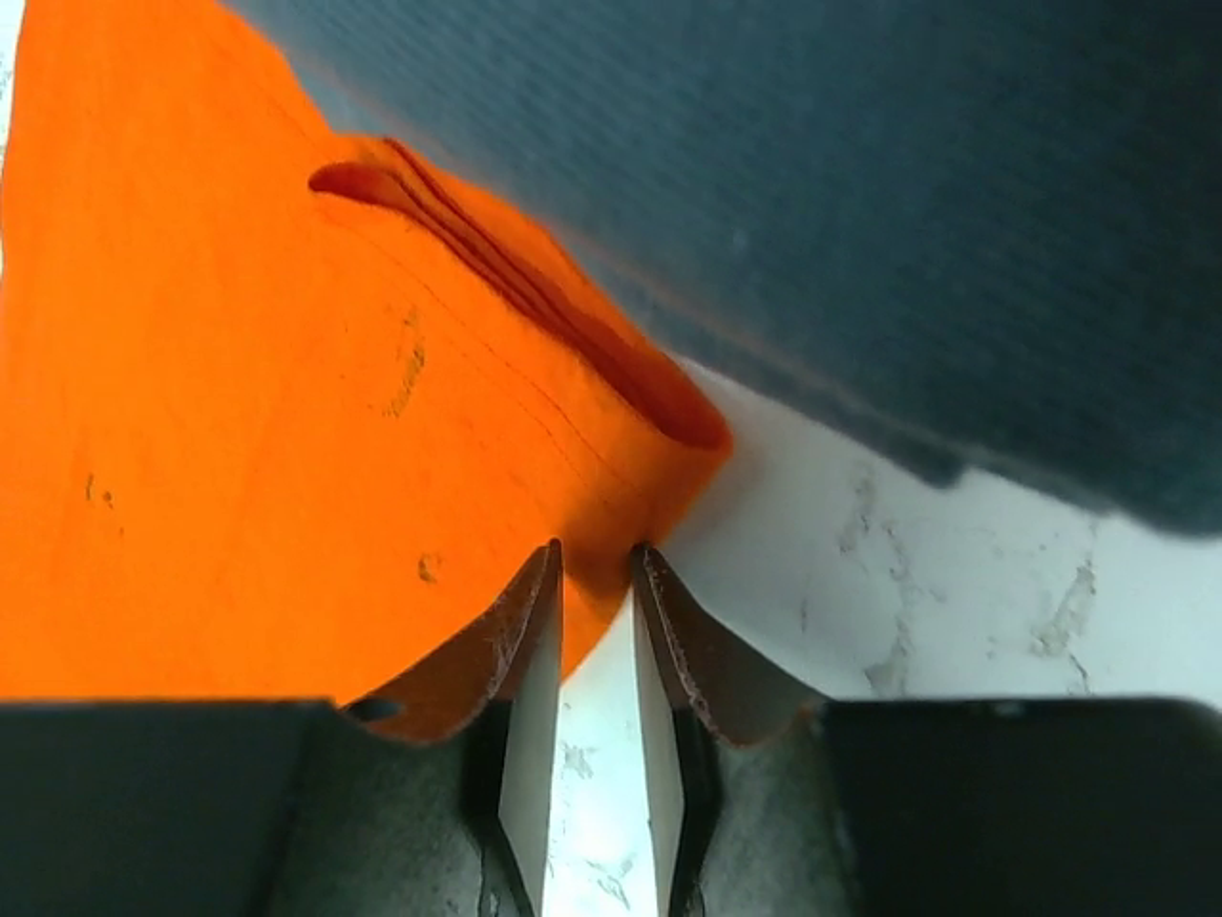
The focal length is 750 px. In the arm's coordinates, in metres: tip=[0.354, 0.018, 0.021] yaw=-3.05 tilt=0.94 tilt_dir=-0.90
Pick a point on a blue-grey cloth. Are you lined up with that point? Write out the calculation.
Blue-grey cloth: at (862, 190)
Where the gripper would land if it went straight down: (607, 561)
Offset right in the image ≈ 0.048 m
Offset up in the image ≈ 0.066 m
Image right, in the arm's axes = (cos(yaw), sin(yaw)) = (cos(-3.05), sin(-3.05)) = (-0.996, -0.091)
Image up, in the arm's axes = (-sin(yaw), cos(yaw)) = (0.091, -0.996)
Move = offset right · image right + offset up · image up = 0.048 · (-0.996, -0.091) + 0.066 · (0.091, -0.996) = (-0.042, -0.070) m
Goal = tip + move = (0.354, 0.018) + (-0.042, -0.070) = (0.312, -0.052) m
Distance to move = √((-0.042)² + (-0.070)²) = 0.082 m
Lined up (within 0.02 m)? 0.082 ≥ 0.02, so no
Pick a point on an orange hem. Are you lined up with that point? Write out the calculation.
Orange hem: at (631, 509)
Where the gripper would land if it went straight down: (607, 561)
Offset right in the image ≈ 0.006 m
Offset up in the image ≈ 0.011 m
Image right, in the arm's axes = (cos(yaw), sin(yaw)) = (cos(-3.05), sin(-3.05)) = (-0.996, -0.091)
Image up, in the arm's axes = (-sin(yaw), cos(yaw)) = (0.091, -0.996)
Move = offset right · image right + offset up · image up = 0.006 · (-0.996, -0.091) + 0.011 · (0.091, -0.996) = (-0.005, -0.012) m
Goal = tip + move = (0.354, 0.018) + (-0.005, -0.012) = (0.349, 0.006) m
Distance to move = √((-0.005)² + (-0.012)²) = 0.013 m
Lined up (within 0.02 m)? 0.013 < 0.02, so yes
